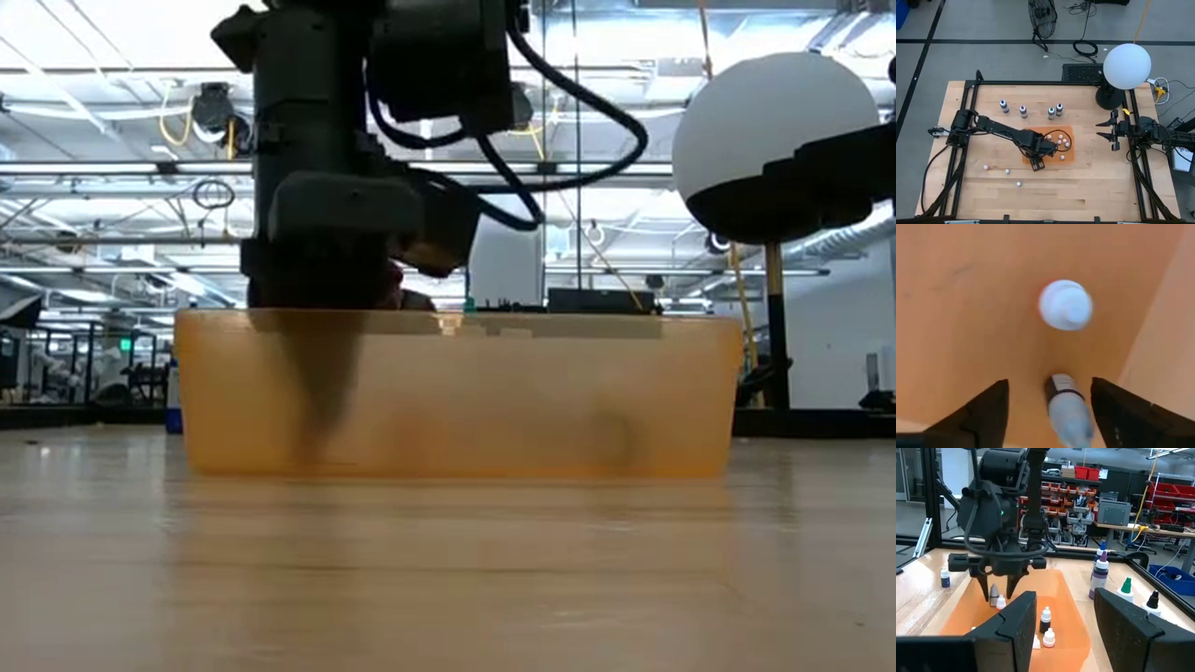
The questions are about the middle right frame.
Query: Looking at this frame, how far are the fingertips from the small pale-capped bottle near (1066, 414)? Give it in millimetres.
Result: 29 millimetres in a straight line.
